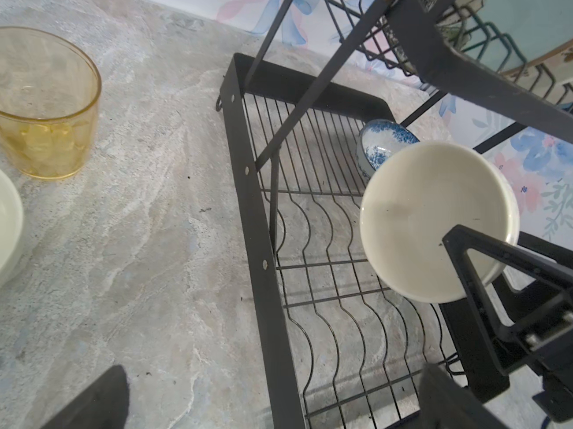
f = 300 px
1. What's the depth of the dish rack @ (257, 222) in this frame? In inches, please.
It's about 11.2 inches away.
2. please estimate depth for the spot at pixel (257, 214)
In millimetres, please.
283 millimetres.
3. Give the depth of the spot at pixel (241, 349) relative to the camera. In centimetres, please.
Depth: 28.4 centimetres.
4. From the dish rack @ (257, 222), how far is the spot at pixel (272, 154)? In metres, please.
About 0.062 metres.
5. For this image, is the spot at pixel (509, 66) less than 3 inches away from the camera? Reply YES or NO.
NO
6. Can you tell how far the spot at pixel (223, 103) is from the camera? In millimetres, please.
372 millimetres from the camera.
